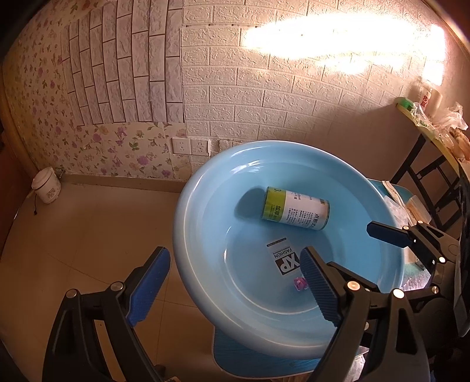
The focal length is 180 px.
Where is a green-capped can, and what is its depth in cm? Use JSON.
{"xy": [294, 208], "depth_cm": 23.1}
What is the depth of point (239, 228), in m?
0.250
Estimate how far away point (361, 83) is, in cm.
45.5
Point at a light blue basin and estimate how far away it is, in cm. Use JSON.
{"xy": [229, 272], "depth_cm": 19.8}
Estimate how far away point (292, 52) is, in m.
0.432
